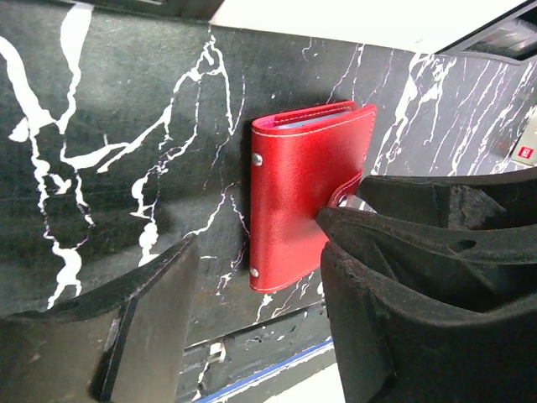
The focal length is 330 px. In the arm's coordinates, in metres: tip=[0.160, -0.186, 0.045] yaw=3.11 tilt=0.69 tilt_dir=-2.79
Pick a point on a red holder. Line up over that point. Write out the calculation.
Red holder: at (308, 151)
Going straight down, the gripper lands at: (221, 211)
Error right in the picture ≈ 0.037 m
Error up in the picture ≈ 0.031 m
Picture right, in the arm's axes = (cos(yaw), sin(yaw)) = (cos(3.11), sin(3.11)) = (-1.000, 0.032)
Picture up, in the arm's axes = (-sin(yaw), cos(yaw)) = (-0.032, -1.000)
Move = error right × picture right + error up × picture up = 0.037 × (-1.000, 0.032) + 0.031 × (-0.032, -1.000) = (-0.038, -0.030) m
New position = tip + move = (0.160, -0.186) + (-0.038, -0.030) = (0.122, -0.216) m
Length of the move = √((-0.038)² + (-0.030)²) = 0.048 m
Lined up before the move (within 0.02 m)? 0.048 ≥ 0.02, so no
